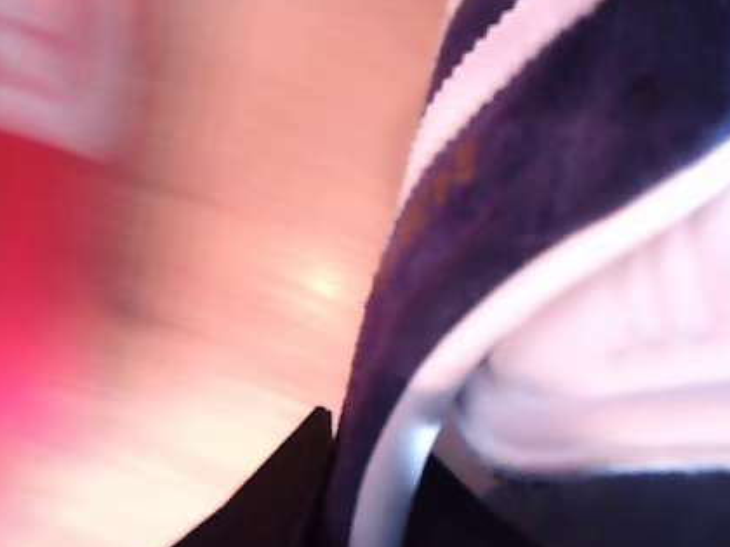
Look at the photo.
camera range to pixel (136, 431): 23.3 centimetres
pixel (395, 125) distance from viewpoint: 19.4 centimetres
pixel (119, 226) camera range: 22.0 centimetres
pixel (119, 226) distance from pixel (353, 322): 7.2 centimetres
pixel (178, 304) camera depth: 22.1 centimetres
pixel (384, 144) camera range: 19.6 centimetres
